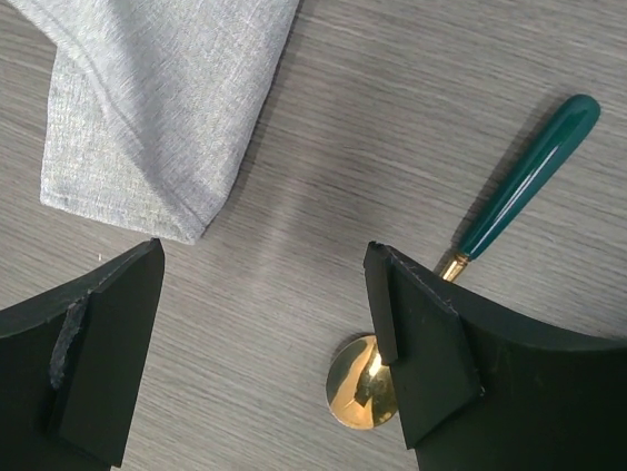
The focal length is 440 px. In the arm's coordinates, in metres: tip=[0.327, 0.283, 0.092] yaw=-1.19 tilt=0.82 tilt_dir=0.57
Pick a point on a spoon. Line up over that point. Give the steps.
Spoon: pixel (358, 384)
Where the gripper would land: (297, 228)
Offset right in the image ~ 0.033 m
Offset up in the image ~ -0.069 m
Image right, in the arm's axes = (cos(yaw), sin(yaw)) = (cos(-1.19), sin(-1.19)) = (0.372, -0.928)
Image up, in the arm's axes = (-sin(yaw), cos(yaw)) = (0.928, 0.372)
Move = offset right * image right + offset up * image up = 0.033 * (0.372, -0.928) + (-0.069) * (0.928, 0.372) = (-0.052, -0.056) m
New position = tip + move = (0.327, 0.283) + (-0.052, -0.056) = (0.275, 0.227) m
Distance to move = sqrt((-0.052)**2 + (-0.056)**2) = 0.076 m
Lined up already (within 0.02 m)? 0.076 >= 0.02, so no
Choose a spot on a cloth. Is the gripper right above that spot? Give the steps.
Cloth: pixel (166, 26)
Where the gripper would land: (297, 228)
Offset right in the image ~ -0.067 m
Offset up in the image ~ 0.103 m
Image right, in the arm's axes = (cos(yaw), sin(yaw)) = (cos(-1.19), sin(-1.19)) = (0.372, -0.928)
Image up, in the arm's axes = (-sin(yaw), cos(yaw)) = (0.928, 0.372)
Move = offset right * image right + offset up * image up = -0.067 * (0.372, -0.928) + 0.103 * (0.928, 0.372) = (0.071, 0.100) m
New position = tip + move = (0.327, 0.283) + (0.071, 0.100) = (0.398, 0.383) m
Distance to move = sqrt(0.071**2 + 0.100**2) = 0.123 m
Lined up (within 0.02 m)? 0.123 >= 0.02, so no
